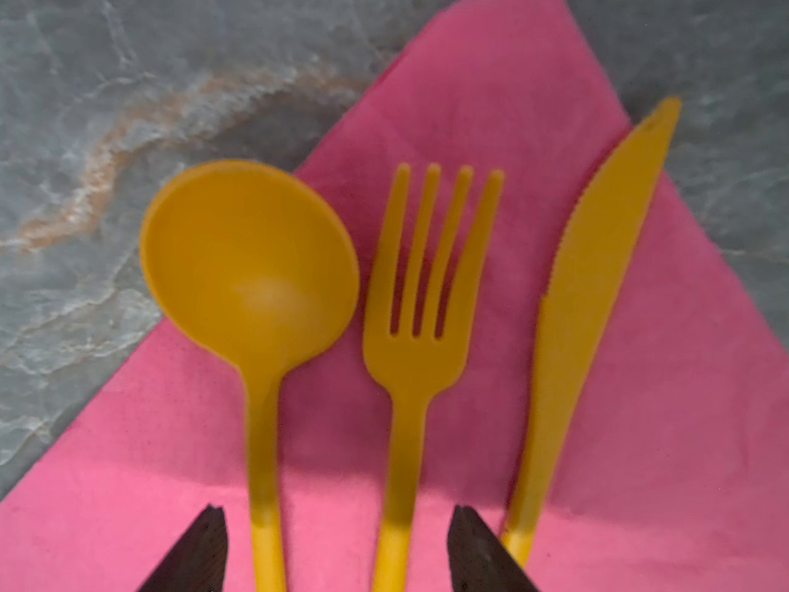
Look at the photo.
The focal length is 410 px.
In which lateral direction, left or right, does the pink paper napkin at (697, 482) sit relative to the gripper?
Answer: The answer is right.
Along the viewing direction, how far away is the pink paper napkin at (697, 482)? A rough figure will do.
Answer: Around 97mm.
